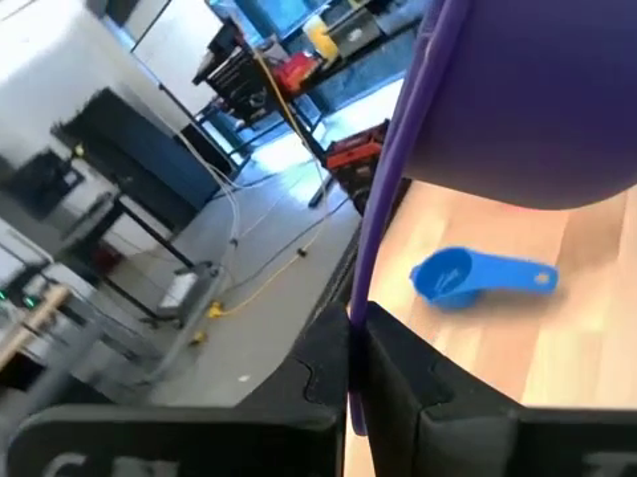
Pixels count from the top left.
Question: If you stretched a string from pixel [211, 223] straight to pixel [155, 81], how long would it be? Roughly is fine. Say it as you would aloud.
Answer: one hundred fifty-two centimetres

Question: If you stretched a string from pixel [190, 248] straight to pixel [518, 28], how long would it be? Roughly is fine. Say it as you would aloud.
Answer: four hundred forty-three centimetres

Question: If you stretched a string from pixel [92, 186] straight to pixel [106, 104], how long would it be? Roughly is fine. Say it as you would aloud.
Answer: one hundred fifty-nine centimetres

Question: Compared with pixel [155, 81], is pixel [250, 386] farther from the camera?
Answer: no

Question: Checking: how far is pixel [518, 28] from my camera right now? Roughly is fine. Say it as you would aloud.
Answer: seven centimetres

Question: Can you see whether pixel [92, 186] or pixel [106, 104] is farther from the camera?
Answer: pixel [106, 104]

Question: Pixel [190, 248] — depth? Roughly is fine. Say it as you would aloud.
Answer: four hundred thirty centimetres

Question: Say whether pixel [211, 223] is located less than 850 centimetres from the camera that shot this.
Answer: yes

